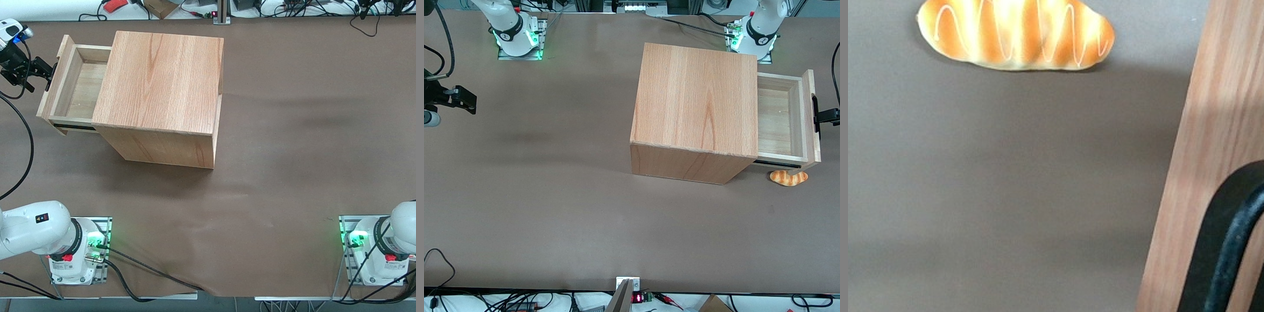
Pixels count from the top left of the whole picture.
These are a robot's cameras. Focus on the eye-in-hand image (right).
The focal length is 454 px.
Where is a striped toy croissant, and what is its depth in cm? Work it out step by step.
Position in the image: (1016, 21)
Edge pixels: (917, 21), (1108, 21)
Size in the image = 1108 - 917 = 191 px
Actual size ≈ 12.9 cm
Distance from the camera = focal length · actual size / size in the image = 454 · 12.9 / 191 = 30.7 cm
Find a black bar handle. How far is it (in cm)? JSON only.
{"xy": [1206, 298], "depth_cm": 11.1}
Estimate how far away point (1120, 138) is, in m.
0.37
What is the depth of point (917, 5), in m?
0.30
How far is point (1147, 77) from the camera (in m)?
0.36
